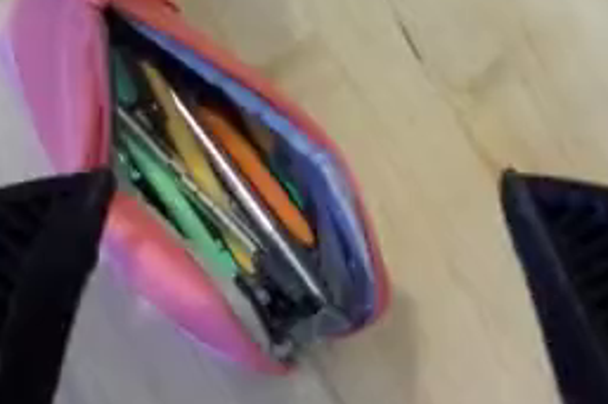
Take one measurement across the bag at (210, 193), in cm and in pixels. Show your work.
Physical size ≈ 21.6 cm
Opposite edges: (14, 3), (353, 330)
Size in pixels = √((353 - 14)² + (330 - 3)²) = 471 px
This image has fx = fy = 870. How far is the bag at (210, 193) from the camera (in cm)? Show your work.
Distance = focal length × physical size / size in pixels = 870 × 21.6 / 471 = 39.9 cm
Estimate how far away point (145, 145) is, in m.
0.397
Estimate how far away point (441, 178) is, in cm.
46.9
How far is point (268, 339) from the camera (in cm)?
35.7
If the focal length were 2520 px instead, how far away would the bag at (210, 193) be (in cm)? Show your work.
Distance = focal length × physical size / size in pixels = 2520 × 21.6 / 471 = 115.6 cm
